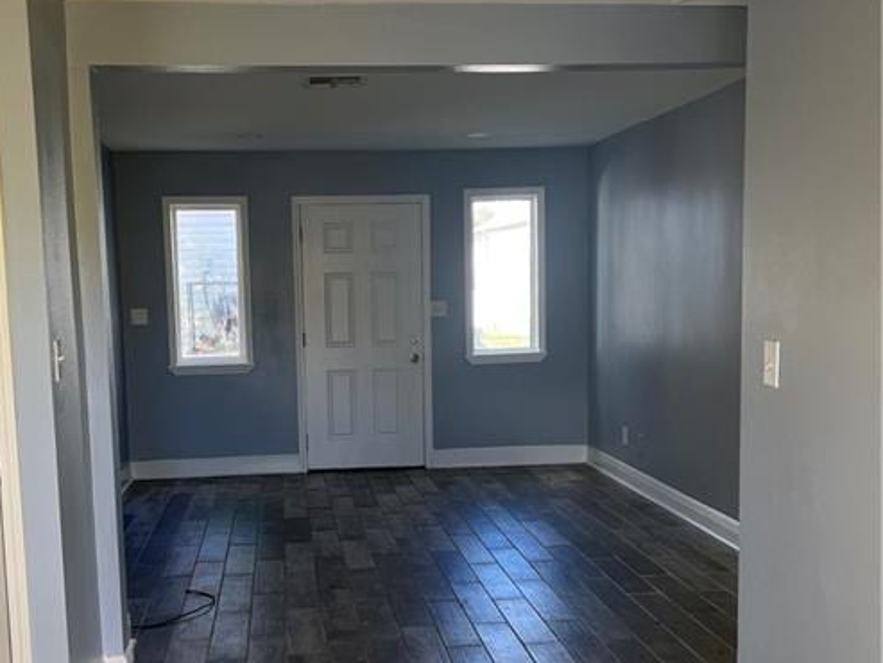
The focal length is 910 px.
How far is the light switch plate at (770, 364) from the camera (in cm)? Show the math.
Edges: (771, 339), (771, 388)
Physical size ≈ 12.8 cm
Apparent size = 388 - 339 = 49 px
Distance = focal length * physical size / apparent size = 910 * 12.8 / 49 = 237.7 cm
